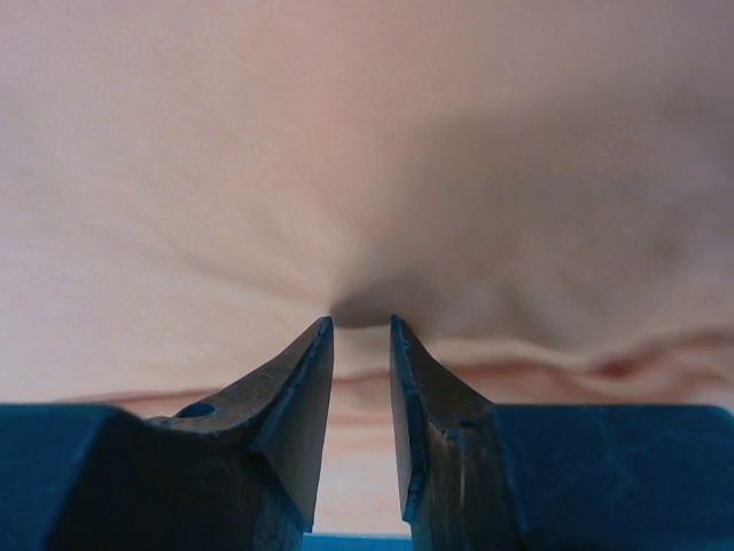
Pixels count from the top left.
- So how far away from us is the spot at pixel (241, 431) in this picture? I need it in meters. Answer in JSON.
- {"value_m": 0.061}
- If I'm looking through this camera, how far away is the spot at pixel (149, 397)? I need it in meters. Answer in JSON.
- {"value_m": 0.200}
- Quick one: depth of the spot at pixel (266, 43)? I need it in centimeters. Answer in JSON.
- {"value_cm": 10.7}
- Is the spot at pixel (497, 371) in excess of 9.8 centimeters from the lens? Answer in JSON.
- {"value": true}
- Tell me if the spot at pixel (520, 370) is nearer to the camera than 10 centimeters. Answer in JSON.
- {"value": false}
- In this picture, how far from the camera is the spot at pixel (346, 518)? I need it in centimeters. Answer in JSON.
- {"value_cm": 23.6}
